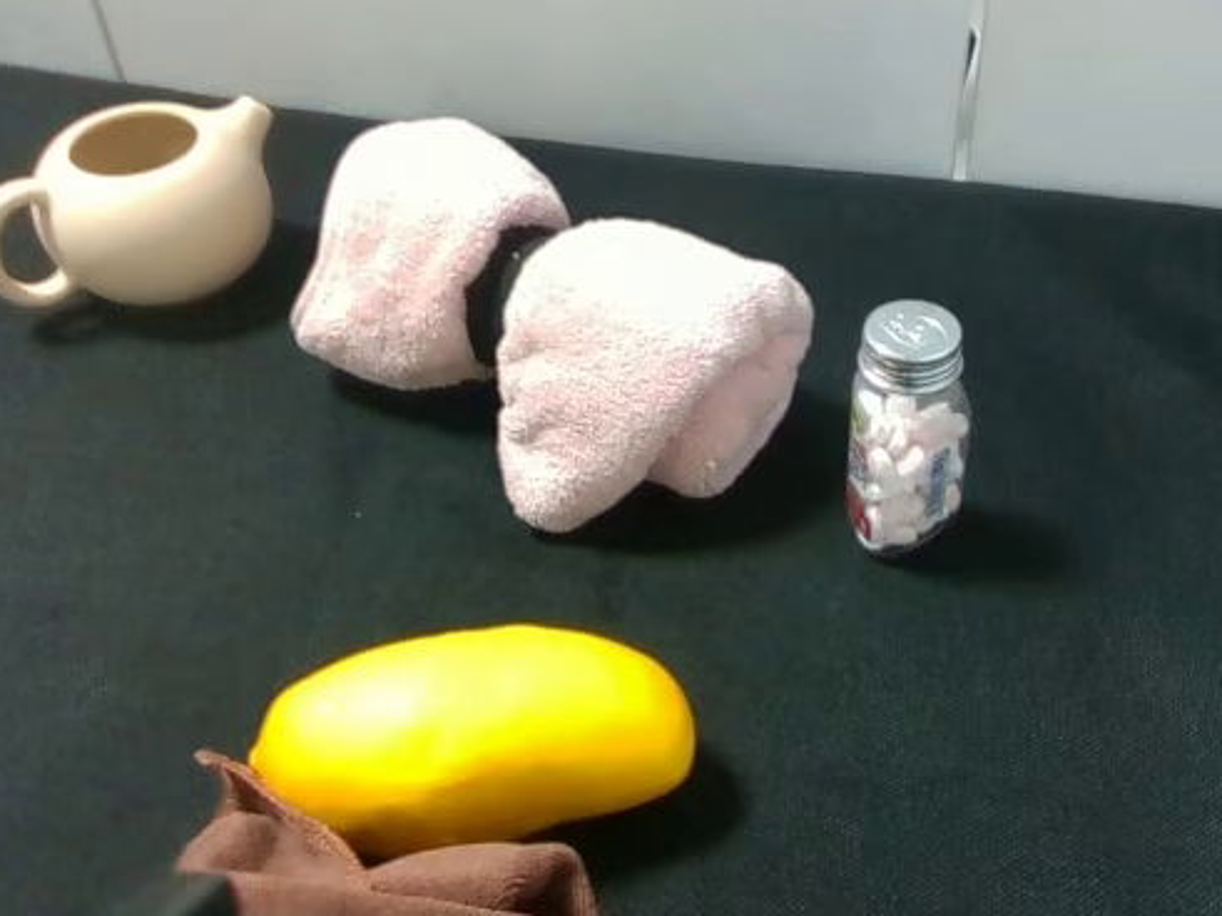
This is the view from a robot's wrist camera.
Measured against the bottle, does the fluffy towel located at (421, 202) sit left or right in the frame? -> Left.
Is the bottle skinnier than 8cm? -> Yes.
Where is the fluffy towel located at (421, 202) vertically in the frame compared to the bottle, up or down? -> Up.
